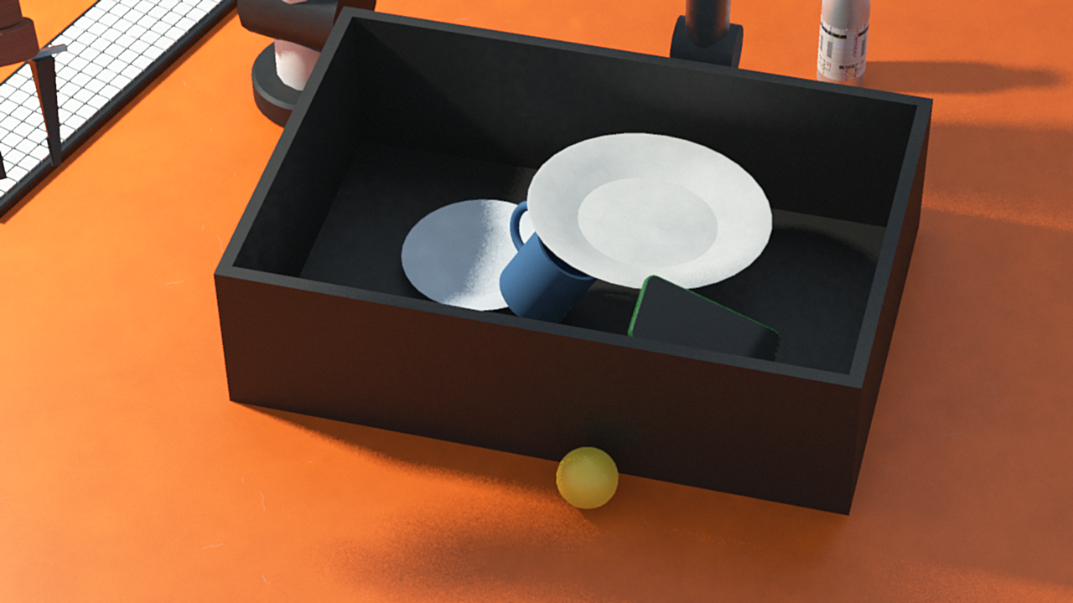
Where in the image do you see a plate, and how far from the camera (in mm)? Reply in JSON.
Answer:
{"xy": [463, 253], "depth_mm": 2877}

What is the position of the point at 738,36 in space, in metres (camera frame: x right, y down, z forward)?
(0.205, -0.270, 2.923)

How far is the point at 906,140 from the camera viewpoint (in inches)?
110.85

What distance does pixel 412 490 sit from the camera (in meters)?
2.662

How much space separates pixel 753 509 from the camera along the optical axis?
8.663 feet

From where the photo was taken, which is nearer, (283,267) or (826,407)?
(826,407)

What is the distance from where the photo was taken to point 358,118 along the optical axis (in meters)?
2.979

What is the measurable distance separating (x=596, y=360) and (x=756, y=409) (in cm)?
15.0

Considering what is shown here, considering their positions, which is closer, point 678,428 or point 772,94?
point 678,428

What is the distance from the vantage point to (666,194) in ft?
9.213

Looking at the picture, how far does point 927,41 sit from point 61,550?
43.91 inches

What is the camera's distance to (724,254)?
2737 millimetres

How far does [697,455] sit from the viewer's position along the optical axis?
2.629 m

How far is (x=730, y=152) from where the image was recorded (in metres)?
2.886

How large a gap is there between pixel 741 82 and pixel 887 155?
0.163 metres

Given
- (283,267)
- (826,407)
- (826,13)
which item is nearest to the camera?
(826,407)

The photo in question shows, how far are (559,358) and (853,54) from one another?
0.621 m

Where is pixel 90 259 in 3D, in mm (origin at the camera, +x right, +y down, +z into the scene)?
(-449, -43, 2888)
